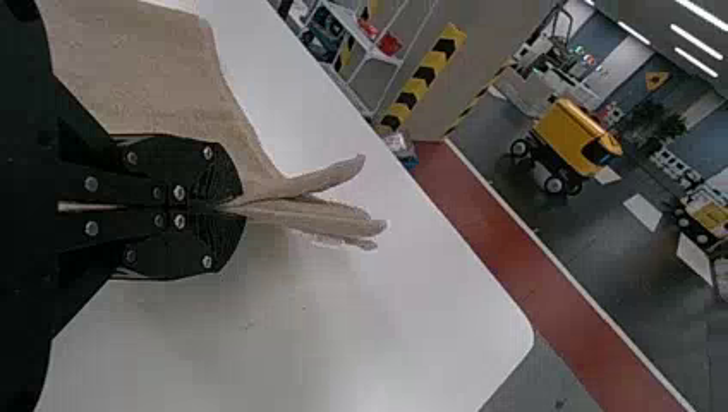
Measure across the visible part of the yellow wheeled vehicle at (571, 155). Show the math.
Real span ≈ 74.8 cm
Edges: (539, 120), (591, 177)
Apparent span = √((591 − 539)² + (177 − 120)²) = 77 px
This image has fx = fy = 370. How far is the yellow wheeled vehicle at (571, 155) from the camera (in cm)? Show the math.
Depth = focal length × real span ÷ apparent span = 370 × 74.8 ÷ 77 = 359.4 cm
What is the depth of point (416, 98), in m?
2.357
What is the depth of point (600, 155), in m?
3.385
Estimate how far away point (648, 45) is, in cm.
756.9
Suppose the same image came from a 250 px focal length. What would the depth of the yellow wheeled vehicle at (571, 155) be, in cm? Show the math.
Depth = focal length × real span ÷ apparent span = 250 × 74.8 ÷ 77 = 242.9 cm
